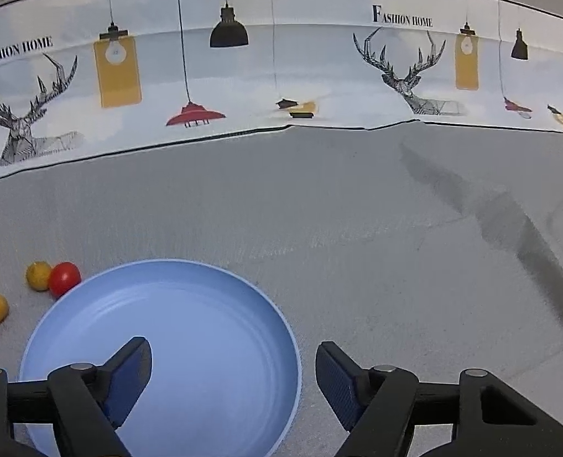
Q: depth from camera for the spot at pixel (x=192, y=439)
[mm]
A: About 248 mm.
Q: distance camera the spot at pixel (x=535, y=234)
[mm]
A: About 398 mm.
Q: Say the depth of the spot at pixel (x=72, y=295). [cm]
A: About 29.8 cm.
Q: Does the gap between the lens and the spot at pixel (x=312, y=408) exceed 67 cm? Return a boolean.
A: False
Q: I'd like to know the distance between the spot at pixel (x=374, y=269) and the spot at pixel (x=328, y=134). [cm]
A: About 23.0 cm.
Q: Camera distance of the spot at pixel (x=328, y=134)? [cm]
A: About 54.4 cm.
